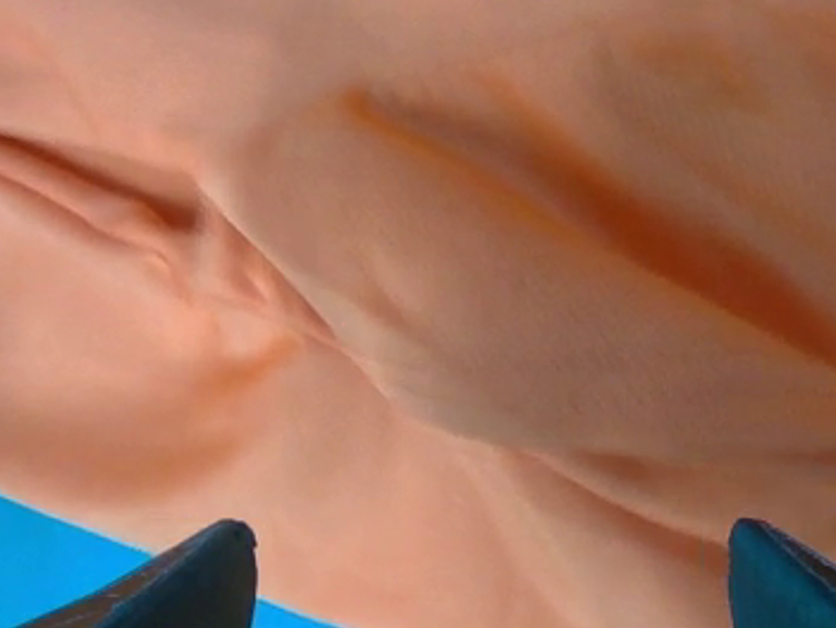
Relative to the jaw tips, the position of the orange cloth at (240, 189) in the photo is higher.
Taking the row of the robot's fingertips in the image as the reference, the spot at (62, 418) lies above it.
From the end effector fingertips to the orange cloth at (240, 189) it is 0.093m.
